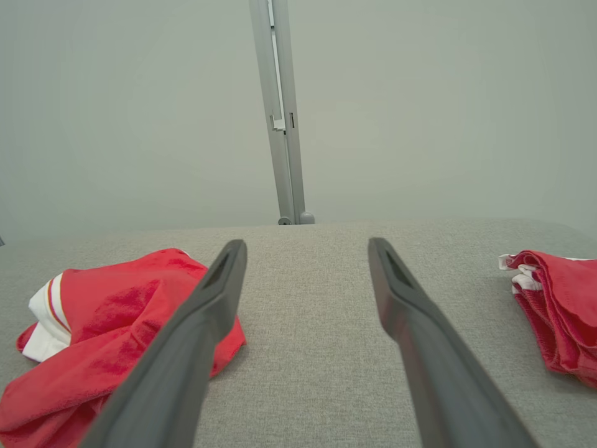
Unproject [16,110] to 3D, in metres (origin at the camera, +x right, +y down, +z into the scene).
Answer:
(-0.738, -0.298, 0.764)

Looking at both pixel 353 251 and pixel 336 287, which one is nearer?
pixel 336 287

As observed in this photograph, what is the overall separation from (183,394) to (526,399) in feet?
0.892

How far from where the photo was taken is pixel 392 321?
0.085 metres

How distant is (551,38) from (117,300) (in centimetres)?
85.2

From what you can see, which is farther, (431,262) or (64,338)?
(431,262)

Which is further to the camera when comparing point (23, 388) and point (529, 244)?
point (529, 244)

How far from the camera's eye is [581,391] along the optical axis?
8.89 inches

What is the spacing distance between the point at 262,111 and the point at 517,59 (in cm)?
54.2

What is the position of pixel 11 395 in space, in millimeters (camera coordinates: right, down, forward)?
(-209, 125, 211)

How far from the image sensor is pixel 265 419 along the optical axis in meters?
0.231

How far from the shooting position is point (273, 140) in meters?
0.739

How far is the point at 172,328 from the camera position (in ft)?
0.237

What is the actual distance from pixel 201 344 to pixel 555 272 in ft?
1.002

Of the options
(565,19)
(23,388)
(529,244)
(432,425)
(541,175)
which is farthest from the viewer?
(541,175)

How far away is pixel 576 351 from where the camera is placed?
0.712 feet

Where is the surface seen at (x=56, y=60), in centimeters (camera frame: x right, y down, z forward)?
(-57.3, -38.9, 69.6)

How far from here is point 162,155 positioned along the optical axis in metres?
0.781

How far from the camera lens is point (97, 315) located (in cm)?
25.5

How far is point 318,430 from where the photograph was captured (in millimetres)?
221

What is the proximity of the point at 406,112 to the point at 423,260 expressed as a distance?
16.79 inches

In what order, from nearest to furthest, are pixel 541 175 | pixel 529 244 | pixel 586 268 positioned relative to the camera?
pixel 586 268
pixel 529 244
pixel 541 175

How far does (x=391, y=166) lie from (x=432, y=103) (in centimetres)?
16.1
